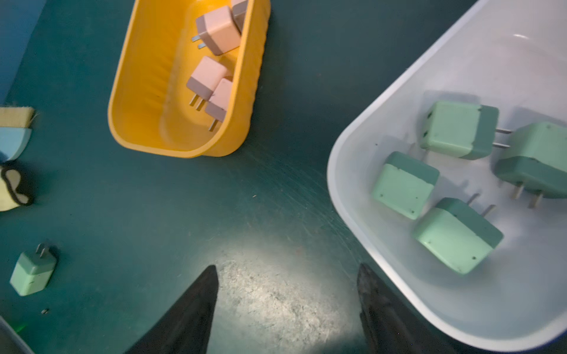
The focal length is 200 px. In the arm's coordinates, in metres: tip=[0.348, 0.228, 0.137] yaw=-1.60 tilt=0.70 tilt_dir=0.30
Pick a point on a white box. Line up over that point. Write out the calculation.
White box: at (337, 184)
Spot straight below the gripper: (317, 242)
Error right in the picture: about 0.023 m
Error up in the picture: about 0.052 m
Picture right, in the arm's axes = (cos(yaw), sin(yaw)) = (cos(-1.60), sin(-1.60)) = (-0.029, -1.000)
Picture up, in the arm's axes = (-sin(yaw), cos(yaw)) = (1.000, -0.029)
Move = error right * picture right + error up * picture up = 0.023 * (-0.029, -1.000) + 0.052 * (1.000, -0.029) = (0.051, -0.025) m
New position = tip + move = (0.348, 0.228) + (0.051, -0.025) = (0.399, 0.203) m
Length of the move = sqrt(0.051^2 + (-0.025)^2) = 0.057 m
Lined up to begin with (within 0.02 m)? 0.057 >= 0.02, so no
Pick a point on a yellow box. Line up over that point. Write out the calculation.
Yellow box: at (122, 122)
Spot straight below the gripper: (317, 242)
Error right in the picture: about -0.224 m
Error up in the picture: about 0.127 m
Picture right, in the arm's axes = (cos(yaw), sin(yaw)) = (cos(-1.60), sin(-1.60)) = (-0.029, -1.000)
Picture up, in the arm's axes = (-sin(yaw), cos(yaw)) = (1.000, -0.029)
Move = error right * picture right + error up * picture up = -0.224 * (-0.029, -1.000) + 0.127 * (1.000, -0.029) = (0.133, 0.220) m
New position = tip + move = (0.348, 0.228) + (0.133, 0.220) = (0.481, 0.448) m
Length of the move = sqrt(0.133^2 + 0.220^2) = 0.257 m
Lined up to begin with (within 0.02 m)? 0.257 >= 0.02, so no
